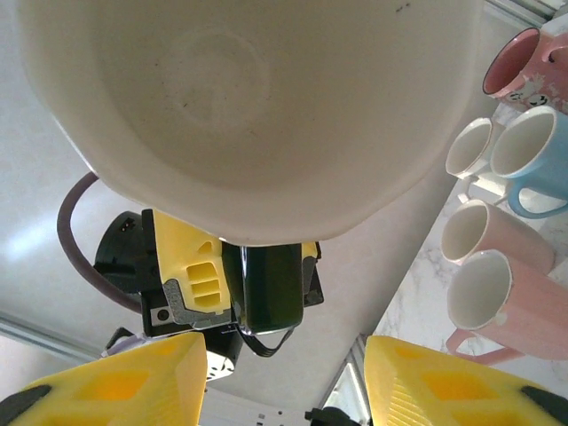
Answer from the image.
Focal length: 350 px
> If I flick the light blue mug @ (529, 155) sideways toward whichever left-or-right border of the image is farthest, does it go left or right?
left
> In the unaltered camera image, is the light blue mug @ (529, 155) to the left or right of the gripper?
right
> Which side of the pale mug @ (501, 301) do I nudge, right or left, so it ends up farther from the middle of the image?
left
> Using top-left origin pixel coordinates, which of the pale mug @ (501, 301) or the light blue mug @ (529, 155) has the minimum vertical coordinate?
the light blue mug
